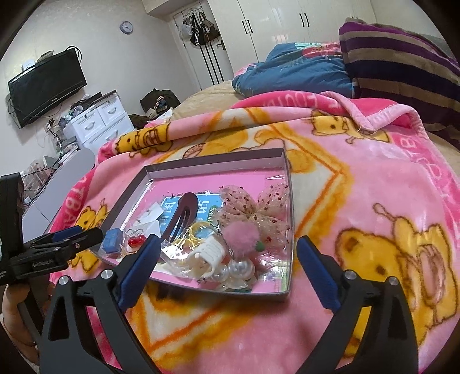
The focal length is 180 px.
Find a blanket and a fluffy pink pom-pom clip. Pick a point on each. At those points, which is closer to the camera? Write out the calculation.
Blanket: pixel (376, 192), depth ≈ 19.3 cm
Fluffy pink pom-pom clip: pixel (241, 235), depth ≈ 15.8 cm
Compare the depths: 15.8 < 19.3
Closer to the camera: fluffy pink pom-pom clip
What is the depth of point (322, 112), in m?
0.382
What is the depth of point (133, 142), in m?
0.474
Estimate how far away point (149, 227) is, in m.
0.247
